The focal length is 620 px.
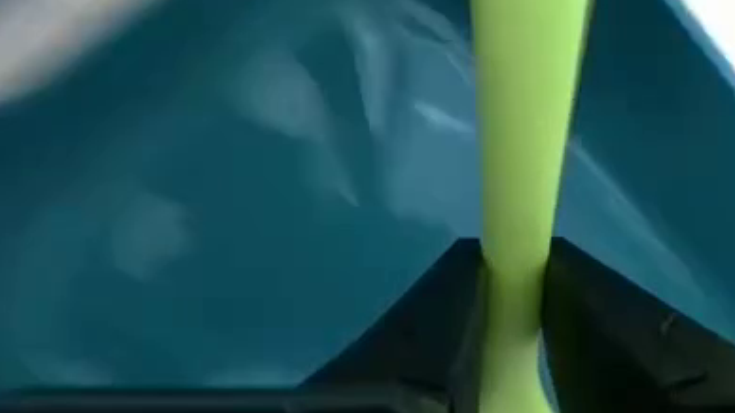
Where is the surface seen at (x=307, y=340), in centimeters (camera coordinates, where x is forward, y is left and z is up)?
(14.2, 1.3, -2.9)

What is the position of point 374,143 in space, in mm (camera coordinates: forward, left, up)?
(145, -2, 15)

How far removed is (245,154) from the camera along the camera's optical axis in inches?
5.45

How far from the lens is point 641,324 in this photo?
0.069 metres

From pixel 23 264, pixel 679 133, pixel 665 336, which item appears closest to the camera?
pixel 665 336

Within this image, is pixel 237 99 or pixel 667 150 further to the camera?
pixel 667 150

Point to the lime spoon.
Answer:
(531, 21)

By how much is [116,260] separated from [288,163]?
0.040 metres

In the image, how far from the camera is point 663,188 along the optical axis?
16.2 centimetres

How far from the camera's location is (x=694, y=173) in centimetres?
16.3

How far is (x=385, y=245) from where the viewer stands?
0.147 meters

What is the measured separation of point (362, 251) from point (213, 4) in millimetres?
64

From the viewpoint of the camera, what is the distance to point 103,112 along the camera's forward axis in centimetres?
13.2

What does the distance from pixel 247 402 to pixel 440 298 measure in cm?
4.6

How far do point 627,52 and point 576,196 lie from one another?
0.042m

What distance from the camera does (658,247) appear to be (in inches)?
6.44

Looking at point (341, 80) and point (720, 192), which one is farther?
point (720, 192)

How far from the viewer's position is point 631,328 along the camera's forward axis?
0.224 feet
